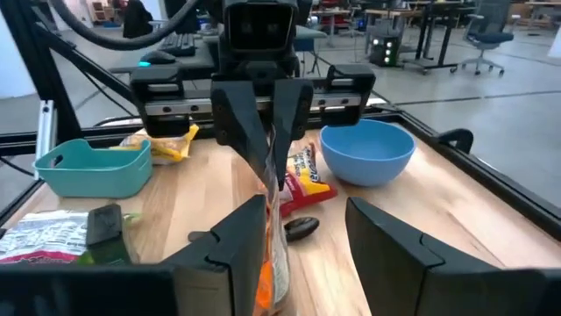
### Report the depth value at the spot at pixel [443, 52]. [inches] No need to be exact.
186

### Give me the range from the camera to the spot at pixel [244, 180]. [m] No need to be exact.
0.49

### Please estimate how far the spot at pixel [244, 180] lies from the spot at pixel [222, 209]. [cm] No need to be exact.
8

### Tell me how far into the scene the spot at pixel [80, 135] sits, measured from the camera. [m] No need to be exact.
0.60

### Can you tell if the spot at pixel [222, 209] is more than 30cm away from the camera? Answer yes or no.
Yes

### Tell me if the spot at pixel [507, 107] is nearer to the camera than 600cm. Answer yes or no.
Yes

